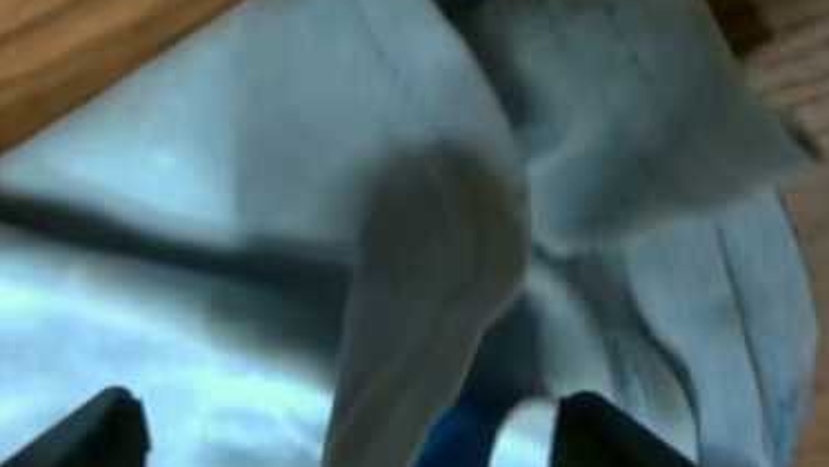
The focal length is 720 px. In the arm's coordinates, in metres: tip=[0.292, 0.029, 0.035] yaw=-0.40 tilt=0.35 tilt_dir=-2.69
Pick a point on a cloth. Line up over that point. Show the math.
Cloth: at (405, 219)
Going straight down, the gripper lands at: (385, 284)
Offset right in the picture ≈ 0.002 m
Offset up in the picture ≈ 0.011 m
Picture right, in the arm's axes = (cos(yaw), sin(yaw)) = (cos(-0.40), sin(-0.40)) = (0.921, -0.389)
Picture up, in the arm's axes = (-sin(yaw), cos(yaw)) = (0.389, 0.921)
Move = offset right × picture right + offset up × picture up = 0.002 × (0.921, -0.389) + 0.011 × (0.389, 0.921) = (0.006, 0.009) m
New position = tip + move = (0.292, 0.029) + (0.006, 0.009) = (0.298, 0.038) m
Distance to move = √(0.006² + 0.009²) = 0.011 m
Lined up already (within 0.02 m)? 0.011 < 0.02, so yes
